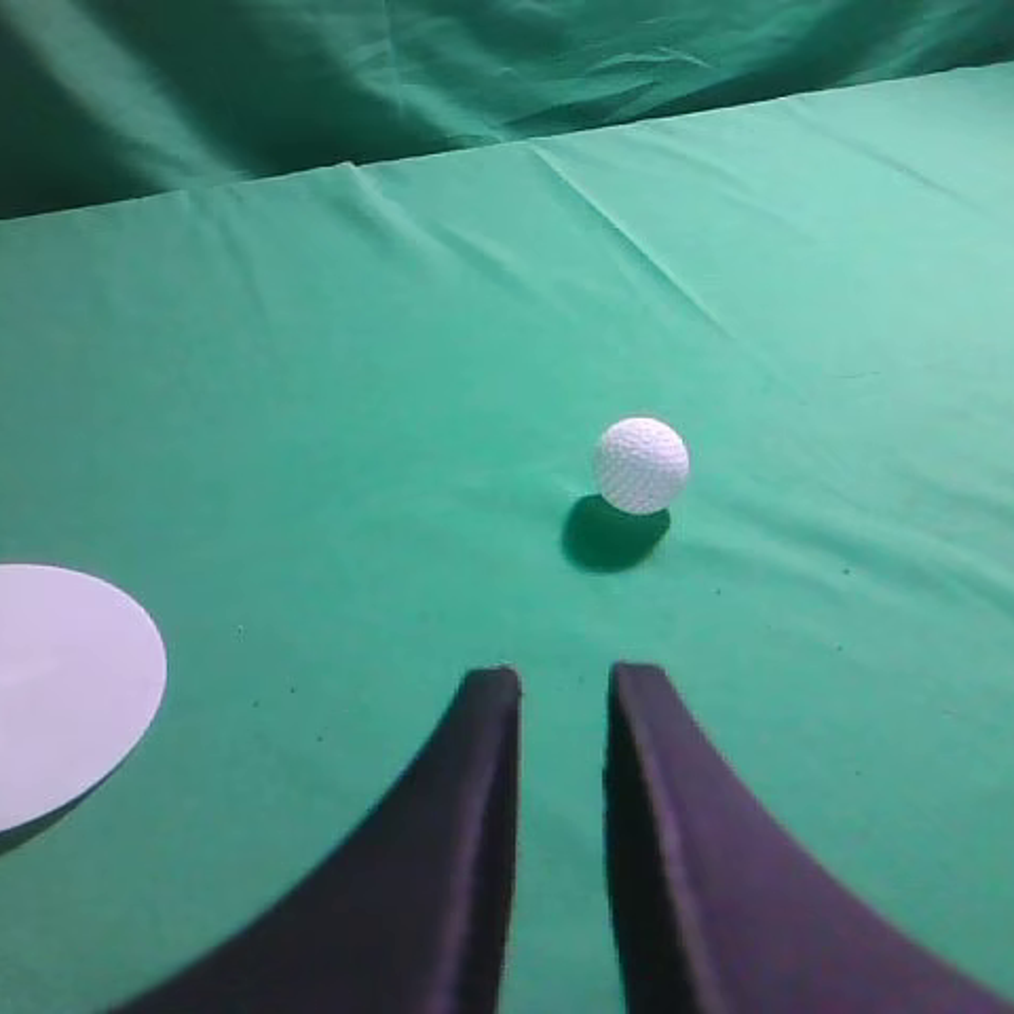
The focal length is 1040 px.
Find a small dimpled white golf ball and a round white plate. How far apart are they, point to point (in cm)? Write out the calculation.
Small dimpled white golf ball: at (643, 465), depth ≈ 41.0 cm
Round white plate: at (17, 674), depth ≈ 35.7 cm
Offset in the image plane ≈ 22.9 cm
Depth offset = 41.0 − 35.7 = 5.3 cm
Distance = √(offset in the image plane² + depth offset²) = √(22.9² + 5.3²) = 23.5 cm
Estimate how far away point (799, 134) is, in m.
0.766
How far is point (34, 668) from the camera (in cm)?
36.0
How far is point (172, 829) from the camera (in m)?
0.320
